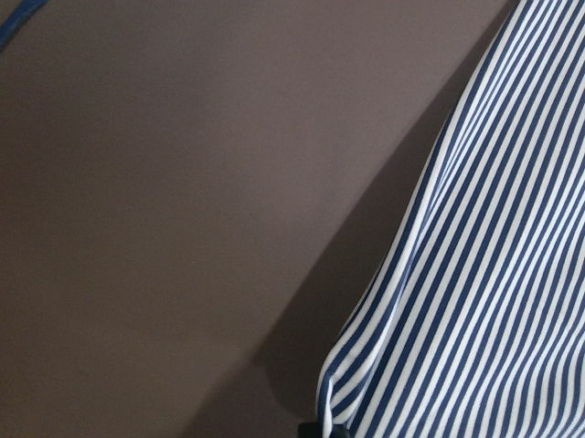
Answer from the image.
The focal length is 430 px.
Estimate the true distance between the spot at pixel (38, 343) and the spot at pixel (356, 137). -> 0.186 metres
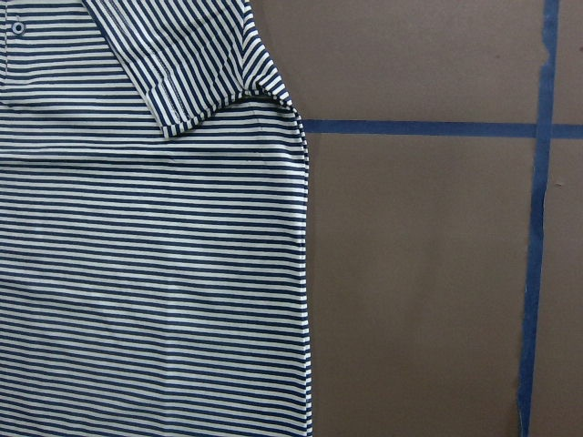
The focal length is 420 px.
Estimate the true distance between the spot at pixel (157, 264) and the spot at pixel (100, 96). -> 0.142 metres
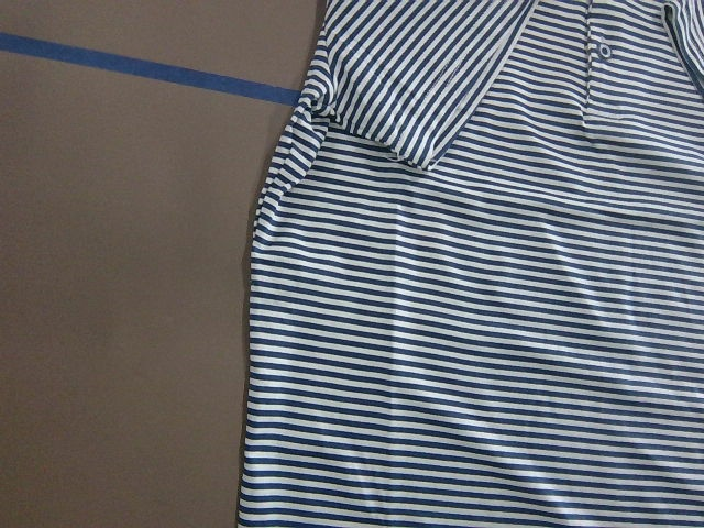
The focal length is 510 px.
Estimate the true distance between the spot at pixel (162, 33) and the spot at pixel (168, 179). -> 0.087 metres
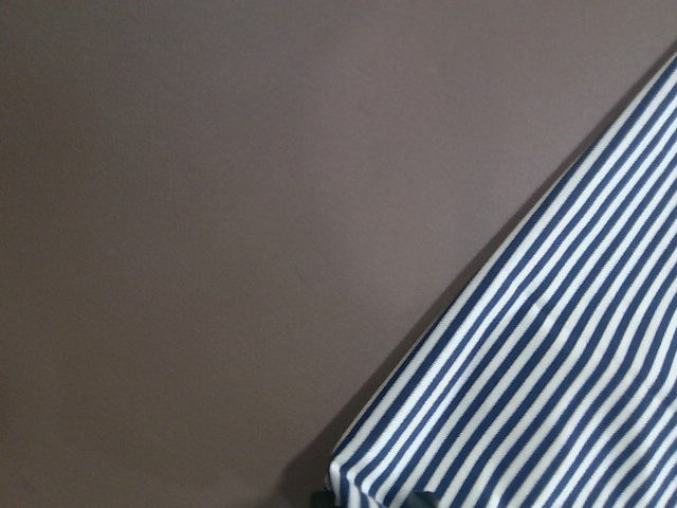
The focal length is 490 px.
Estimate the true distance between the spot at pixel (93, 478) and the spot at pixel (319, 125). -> 0.142 metres
